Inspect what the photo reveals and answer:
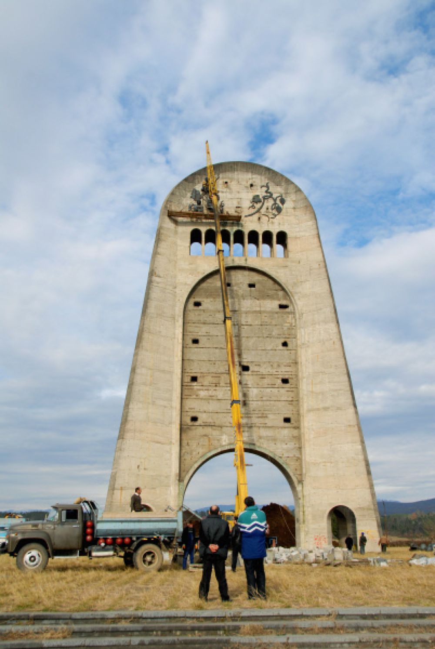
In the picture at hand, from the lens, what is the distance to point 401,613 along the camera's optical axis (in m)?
6.73

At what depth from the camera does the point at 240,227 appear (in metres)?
28.8

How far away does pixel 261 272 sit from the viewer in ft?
92.5

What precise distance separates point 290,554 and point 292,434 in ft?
29.3

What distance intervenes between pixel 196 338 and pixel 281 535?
17.9 meters

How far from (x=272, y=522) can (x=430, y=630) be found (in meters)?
32.4

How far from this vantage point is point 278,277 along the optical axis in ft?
91.8

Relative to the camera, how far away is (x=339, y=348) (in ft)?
85.5

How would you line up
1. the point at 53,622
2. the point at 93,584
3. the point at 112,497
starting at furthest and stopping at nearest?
the point at 112,497
the point at 93,584
the point at 53,622

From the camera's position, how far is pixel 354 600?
7832mm

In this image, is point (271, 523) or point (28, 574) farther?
point (271, 523)

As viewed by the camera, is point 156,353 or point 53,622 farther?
point 156,353

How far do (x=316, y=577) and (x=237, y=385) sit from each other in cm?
1369

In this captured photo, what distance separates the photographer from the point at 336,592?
28.4 feet

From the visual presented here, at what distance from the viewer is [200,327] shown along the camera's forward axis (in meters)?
26.9

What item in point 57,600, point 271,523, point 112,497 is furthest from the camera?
point 271,523

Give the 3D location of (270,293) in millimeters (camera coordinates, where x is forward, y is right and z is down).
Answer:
(27891, 2849, -1688)

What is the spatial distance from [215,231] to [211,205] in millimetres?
1919

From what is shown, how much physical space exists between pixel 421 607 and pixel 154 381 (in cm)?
1873

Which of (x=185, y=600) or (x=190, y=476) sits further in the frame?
(x=190, y=476)

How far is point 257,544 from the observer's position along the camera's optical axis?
7938mm

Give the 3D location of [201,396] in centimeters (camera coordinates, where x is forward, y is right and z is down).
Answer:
(2547, -78, 353)

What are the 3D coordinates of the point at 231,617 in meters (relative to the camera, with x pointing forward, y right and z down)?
(6.45, 0.18, 3.65)
